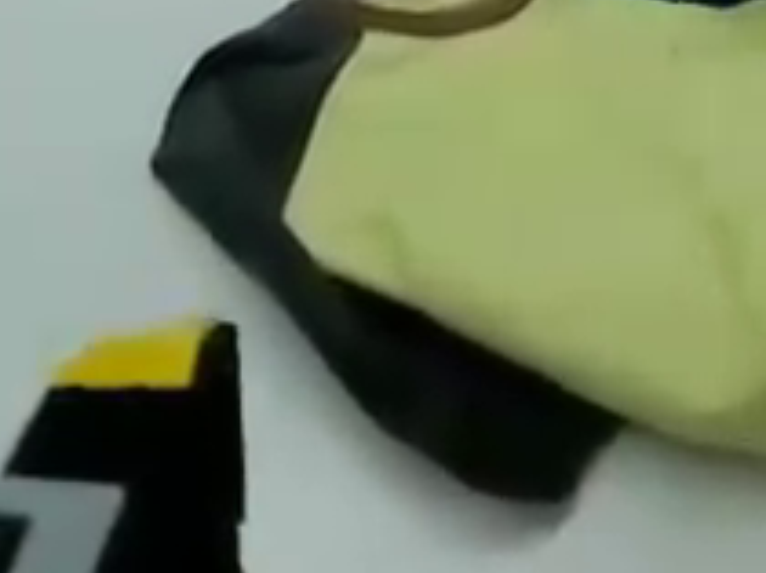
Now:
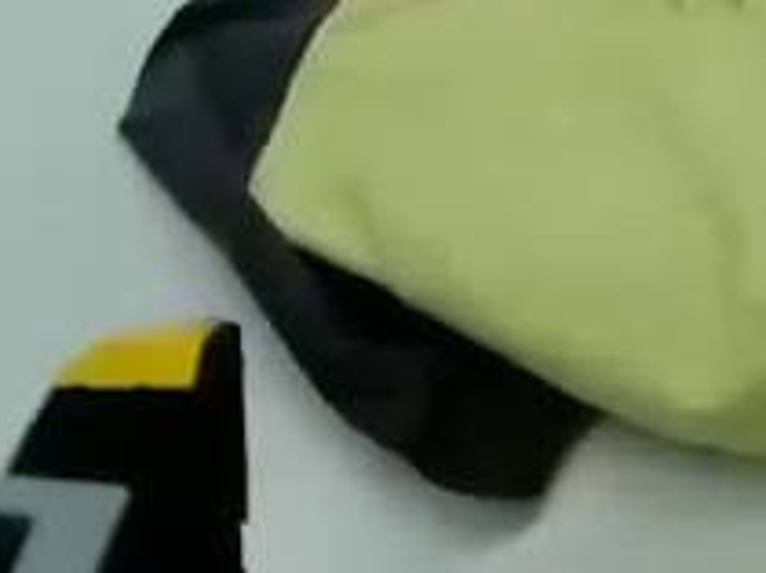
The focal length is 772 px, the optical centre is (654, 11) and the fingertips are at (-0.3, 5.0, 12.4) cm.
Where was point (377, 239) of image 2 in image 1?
[405, 266]
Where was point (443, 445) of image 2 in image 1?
[474, 451]
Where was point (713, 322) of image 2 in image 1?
[720, 335]
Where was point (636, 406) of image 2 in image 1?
[654, 412]
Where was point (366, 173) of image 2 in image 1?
[391, 205]
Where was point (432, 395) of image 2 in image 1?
[462, 407]
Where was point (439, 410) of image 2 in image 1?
[469, 420]
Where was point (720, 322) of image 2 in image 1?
[727, 335]
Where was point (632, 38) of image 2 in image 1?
[632, 79]
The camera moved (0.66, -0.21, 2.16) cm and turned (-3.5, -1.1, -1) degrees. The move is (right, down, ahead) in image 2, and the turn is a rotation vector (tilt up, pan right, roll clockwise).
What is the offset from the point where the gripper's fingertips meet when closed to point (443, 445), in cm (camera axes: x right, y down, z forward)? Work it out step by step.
In image 1: (474, 451)
Lens distortion: large, but it has little effect on this depth
Without the rotation = (474, 451) rotated by (3.5, 1.1, 1) degrees = (488, 386)
Shift in y = 386 - 445 = -59 px
Pixels from centre = 386 - 11 = 375 px
Depth = (focal length × move down - pixels from centre × move ahead) / shift = (772 × (-0.21) - 375 × 2.16) / (-59) = (-162.12 - 810) / (-59) = -972.12 / (-59) = 16.5 cm
Right of the camera ≈ -5.3 cm
Down from the camera ≈ 10.8 cm
From the fingertips = (right, down, depth) - fingertips = (-5.3, 10.8, 16.5) - (-0.3, 5.0, 12.4) = (-5.0, 5.8, 4.1) cm
Between the fingers? no
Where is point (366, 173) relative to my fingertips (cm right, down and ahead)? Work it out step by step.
In image 1: (391, 205)
Lens distortion: large, but it has little effect on this depth
Without the rotation = (391, 205) rotated by (3.5, 1.1, 1) degrees = (408, 150)
Shift in x = 408 - 366 = 42 px
Pixels from centre = 408 - 654 = -246 px
Depth = (focal length × move right - pixels from centre × move ahead) / shift = (772 × 0.66 - (-246) × 2.16) / 42 = (509.52 - (-531.36)) / 42 = 1040.88 / 42 = 24.8 cm
Right of the camera ≈ -9.9 cm
Down from the camera ≈ 5.6 cm
From the fingertips = (right, down, depth) - fingertips = (-9.9, 5.6, 24.8) - (-0.3, 5.0, 12.4) = (-9.6, 0.6, 12.4) cm
Between the fingers? no
